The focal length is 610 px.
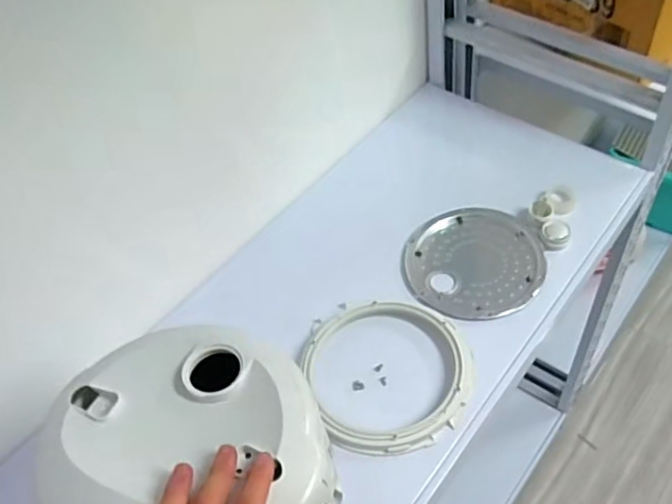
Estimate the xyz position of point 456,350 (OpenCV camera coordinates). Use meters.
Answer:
(0.143, 0.117, 0.688)

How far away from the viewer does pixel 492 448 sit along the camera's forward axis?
153.6 centimetres

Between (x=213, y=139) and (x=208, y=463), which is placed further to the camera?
(x=213, y=139)

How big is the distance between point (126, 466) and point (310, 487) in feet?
0.417

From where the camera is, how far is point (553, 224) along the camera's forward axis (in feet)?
2.633

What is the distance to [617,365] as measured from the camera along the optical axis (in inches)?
66.19

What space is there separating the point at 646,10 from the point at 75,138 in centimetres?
83.1

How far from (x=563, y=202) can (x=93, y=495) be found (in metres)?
0.690

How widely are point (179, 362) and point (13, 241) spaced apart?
46.3 cm

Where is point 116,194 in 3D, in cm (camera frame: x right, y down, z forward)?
(-28.6, -6.7, 91.5)

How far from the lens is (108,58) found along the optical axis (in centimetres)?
90.7

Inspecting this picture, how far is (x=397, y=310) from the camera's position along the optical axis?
0.732 m

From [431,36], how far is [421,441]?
67.4 cm

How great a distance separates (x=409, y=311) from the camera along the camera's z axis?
0.728 metres

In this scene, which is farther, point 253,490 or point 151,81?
point 151,81

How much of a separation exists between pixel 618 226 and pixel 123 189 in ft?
2.272

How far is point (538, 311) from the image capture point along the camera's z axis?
731 mm

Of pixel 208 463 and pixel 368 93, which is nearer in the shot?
pixel 208 463

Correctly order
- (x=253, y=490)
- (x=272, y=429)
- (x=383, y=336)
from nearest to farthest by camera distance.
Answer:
(x=253, y=490), (x=272, y=429), (x=383, y=336)

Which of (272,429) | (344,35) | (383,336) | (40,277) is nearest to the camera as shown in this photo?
(272,429)

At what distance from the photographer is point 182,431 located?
1.492ft

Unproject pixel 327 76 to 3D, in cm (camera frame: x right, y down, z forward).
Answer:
(-0.1, -25.3, 98.3)

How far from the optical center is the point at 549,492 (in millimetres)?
1499
